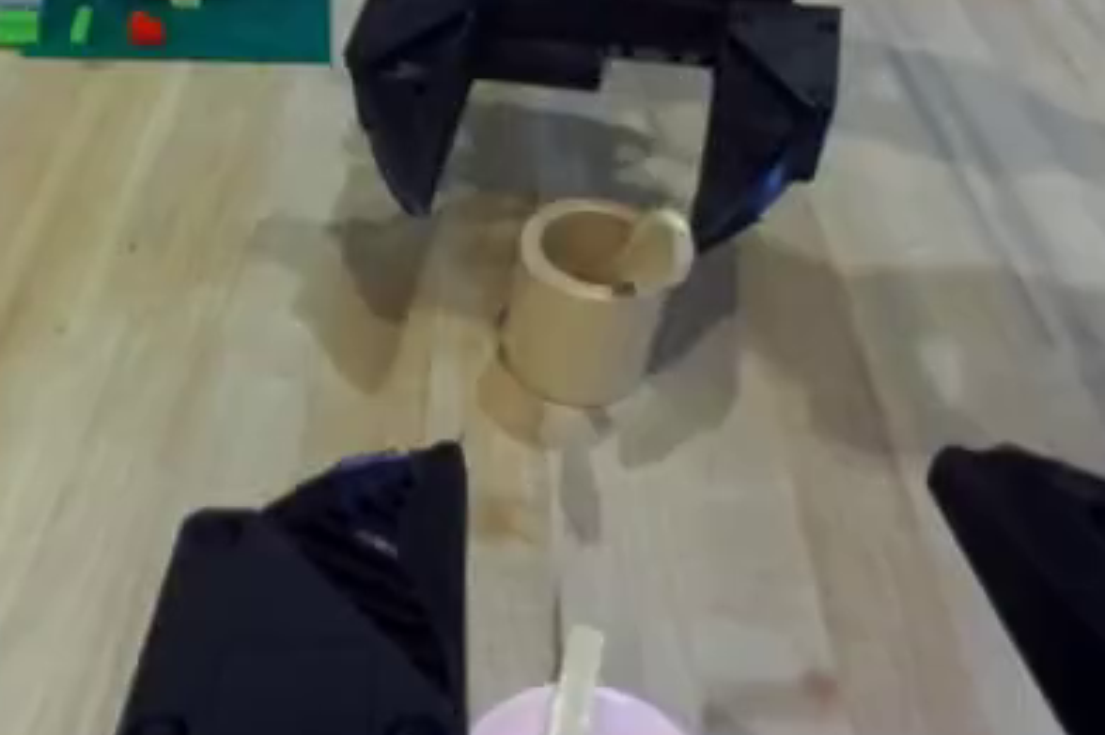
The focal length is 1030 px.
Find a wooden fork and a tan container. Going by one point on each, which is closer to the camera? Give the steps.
Wooden fork: pixel (573, 682), depth: about 31.0 cm
Tan container: pixel (593, 313), depth: about 36.7 cm
Compare the depths: 31.0 < 36.7
Closer to the camera: wooden fork
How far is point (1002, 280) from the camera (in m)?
0.477
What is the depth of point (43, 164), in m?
0.478
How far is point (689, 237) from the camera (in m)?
0.378
